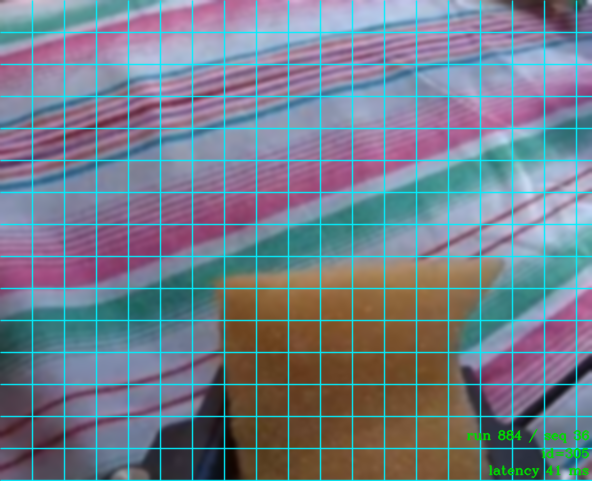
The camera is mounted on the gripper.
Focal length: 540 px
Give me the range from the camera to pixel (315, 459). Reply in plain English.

It's 8.0 centimeters away.

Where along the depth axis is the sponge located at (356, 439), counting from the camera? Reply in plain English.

Close to 8.1 centimeters.

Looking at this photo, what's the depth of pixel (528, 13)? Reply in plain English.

25.0 centimeters.

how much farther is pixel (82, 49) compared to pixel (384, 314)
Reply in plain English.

9.1 centimeters farther.

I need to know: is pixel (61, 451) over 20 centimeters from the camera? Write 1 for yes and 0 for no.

0

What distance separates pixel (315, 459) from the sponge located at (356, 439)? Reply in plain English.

About 0.7 centimeters.

